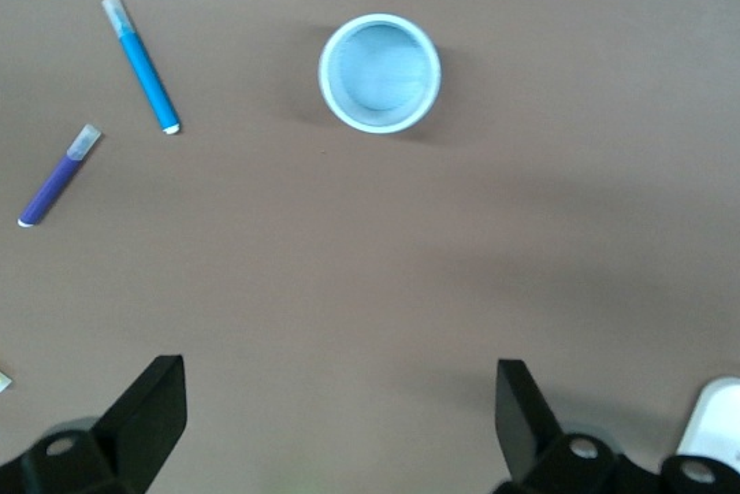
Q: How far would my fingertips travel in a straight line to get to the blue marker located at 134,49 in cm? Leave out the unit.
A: 43.6
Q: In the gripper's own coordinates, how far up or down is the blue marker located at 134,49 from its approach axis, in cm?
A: up by 14.1
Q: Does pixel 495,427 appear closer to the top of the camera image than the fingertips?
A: no
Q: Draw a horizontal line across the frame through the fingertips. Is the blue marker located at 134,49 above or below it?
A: above
